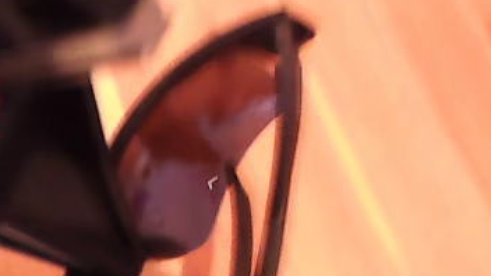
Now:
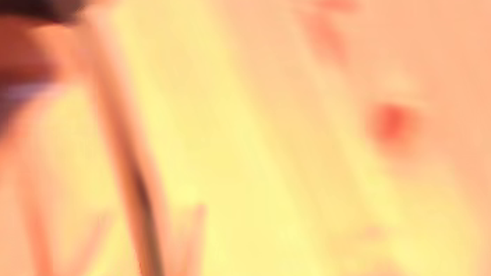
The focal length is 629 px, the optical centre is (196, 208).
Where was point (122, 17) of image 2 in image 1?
[324, 69]
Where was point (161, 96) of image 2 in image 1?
[362, 137]
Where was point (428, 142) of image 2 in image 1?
out of view
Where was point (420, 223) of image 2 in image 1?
out of view
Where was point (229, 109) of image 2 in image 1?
[431, 145]
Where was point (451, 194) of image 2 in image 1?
out of view
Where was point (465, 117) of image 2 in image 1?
out of view
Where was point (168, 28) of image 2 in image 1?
[367, 75]
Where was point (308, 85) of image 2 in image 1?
out of view
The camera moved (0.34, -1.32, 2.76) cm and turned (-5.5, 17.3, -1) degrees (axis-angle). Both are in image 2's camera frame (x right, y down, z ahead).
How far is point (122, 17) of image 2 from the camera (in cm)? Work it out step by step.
In image 1: (324, 69)
Lens distortion: small
Without the rotation = (324, 69) rotated by (5.5, -17.3, 1) degrees = (136, 7)
Disparity in x = 136 - 122 = 14 px
Pixels from centre = 136 - 196 = -60 px
Depth = (focal length * move right - pixels from centre * move ahead) / disparity = (629 * 0.34 - (-60) * 2.76) / 14 = (213.86 - (-165.6)) / 14 = 379.46 / 14 = 27.1 cm
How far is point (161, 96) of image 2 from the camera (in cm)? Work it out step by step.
In image 1: (362, 137)
Lens distortion: small
Without the rotation = (362, 137) rotated by (5.5, -17.3, 1) degrees = (171, 79)
Disparity in y = 79 - 96 = -17 px
Pixels from centre = 79 - 208 = -129 px
Depth = (focal length * move down - pixels from centre * move ahead) / disparity = (629 * (-1.32) - (-129) * 2.76) / (-17) = (-830.28 - (-356.04)) / (-17) = -474.24 / (-17) = 27.9 cm
